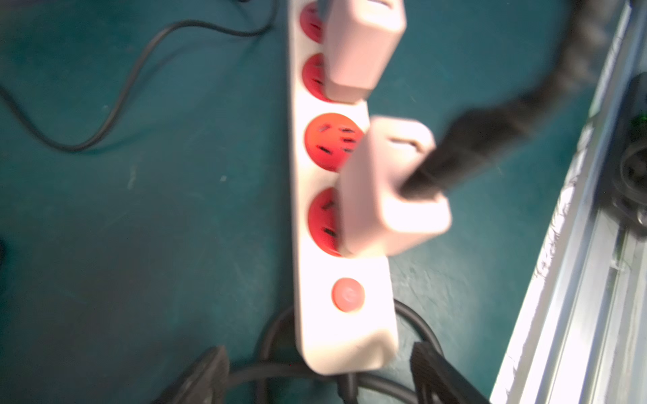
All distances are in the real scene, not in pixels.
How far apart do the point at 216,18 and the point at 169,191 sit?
5.18 inches

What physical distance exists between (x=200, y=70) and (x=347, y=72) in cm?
10.9

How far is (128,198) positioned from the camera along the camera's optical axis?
0.425 feet

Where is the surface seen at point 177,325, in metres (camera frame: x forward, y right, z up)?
(0.119, -0.075, -0.054)

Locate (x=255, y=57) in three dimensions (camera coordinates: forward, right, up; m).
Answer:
(0.168, -0.048, 0.110)

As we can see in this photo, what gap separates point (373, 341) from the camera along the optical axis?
0.104 m

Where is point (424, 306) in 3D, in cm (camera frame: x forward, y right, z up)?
(14.7, 6.8, -5.5)

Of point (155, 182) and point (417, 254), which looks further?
point (417, 254)

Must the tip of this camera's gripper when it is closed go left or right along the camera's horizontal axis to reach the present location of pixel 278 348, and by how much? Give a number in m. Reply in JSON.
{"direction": "left", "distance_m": 0.023}

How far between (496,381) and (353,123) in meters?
0.175

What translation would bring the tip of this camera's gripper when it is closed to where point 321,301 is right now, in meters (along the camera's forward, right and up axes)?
(0.008, 0.001, 0.014)

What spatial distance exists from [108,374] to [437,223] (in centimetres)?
16.0

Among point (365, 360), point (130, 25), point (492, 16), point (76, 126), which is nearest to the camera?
point (365, 360)

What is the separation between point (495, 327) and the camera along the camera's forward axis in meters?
0.153

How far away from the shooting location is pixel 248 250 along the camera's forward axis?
13.4 centimetres

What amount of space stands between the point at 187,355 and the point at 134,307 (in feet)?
0.119

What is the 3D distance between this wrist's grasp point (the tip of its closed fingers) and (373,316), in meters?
0.028

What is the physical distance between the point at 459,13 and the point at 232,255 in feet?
0.980

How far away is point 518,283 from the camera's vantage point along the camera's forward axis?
0.165m

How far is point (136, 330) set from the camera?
0.378 feet

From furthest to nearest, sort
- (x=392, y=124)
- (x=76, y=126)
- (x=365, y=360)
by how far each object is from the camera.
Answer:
(x=76, y=126) > (x=365, y=360) > (x=392, y=124)

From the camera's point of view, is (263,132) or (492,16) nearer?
(263,132)

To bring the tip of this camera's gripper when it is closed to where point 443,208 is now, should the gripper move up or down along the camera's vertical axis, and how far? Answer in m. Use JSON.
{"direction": "up", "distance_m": 0.052}

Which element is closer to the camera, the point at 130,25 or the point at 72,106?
the point at 72,106

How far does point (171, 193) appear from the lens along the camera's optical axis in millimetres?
134

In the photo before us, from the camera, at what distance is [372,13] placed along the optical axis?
0.095 m

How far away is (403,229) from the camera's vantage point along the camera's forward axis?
7.0 cm
